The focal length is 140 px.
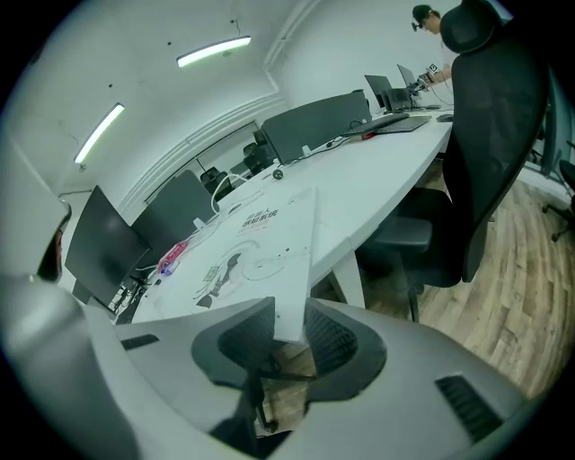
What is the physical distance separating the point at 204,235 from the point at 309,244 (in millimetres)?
463

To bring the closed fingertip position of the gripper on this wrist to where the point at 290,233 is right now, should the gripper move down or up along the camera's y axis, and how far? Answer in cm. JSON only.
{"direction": "up", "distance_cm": 5.0}

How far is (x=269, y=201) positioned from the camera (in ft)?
1.24

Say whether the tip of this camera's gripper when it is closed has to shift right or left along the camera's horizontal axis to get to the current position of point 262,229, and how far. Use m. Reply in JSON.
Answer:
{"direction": "left", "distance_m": 0.041}

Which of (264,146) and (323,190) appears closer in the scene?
(323,190)

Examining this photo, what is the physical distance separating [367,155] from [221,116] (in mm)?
3306

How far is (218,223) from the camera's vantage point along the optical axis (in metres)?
0.48

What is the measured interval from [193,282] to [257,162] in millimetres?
2877

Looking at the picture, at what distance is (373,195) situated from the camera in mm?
184

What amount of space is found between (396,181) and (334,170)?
181 millimetres

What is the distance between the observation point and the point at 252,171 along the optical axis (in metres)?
2.70

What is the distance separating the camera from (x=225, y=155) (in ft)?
10.15

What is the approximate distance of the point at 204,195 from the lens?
1.769 feet

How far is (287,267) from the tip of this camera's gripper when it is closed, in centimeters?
3.7

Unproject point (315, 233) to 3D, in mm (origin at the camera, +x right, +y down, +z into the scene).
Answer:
(35, 4, 177)

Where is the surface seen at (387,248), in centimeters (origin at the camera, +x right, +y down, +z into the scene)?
(19.3, 3.5, 23.3)

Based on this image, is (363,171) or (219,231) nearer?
(363,171)

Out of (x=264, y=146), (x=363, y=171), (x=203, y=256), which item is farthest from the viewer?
(x=264, y=146)

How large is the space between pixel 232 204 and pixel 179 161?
3267 mm

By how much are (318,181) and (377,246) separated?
20.6cm

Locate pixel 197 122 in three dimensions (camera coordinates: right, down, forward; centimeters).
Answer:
(-197.8, -231.4, 211.2)

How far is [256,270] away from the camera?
0.514 ft

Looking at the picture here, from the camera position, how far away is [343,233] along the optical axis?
158mm

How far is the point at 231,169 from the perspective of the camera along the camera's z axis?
3.08 meters

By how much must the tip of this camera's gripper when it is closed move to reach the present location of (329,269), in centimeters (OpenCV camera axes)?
(5.4, -0.6, 4.7)

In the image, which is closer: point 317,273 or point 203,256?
point 317,273

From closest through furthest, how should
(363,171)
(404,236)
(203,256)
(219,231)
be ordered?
(404,236)
(363,171)
(203,256)
(219,231)
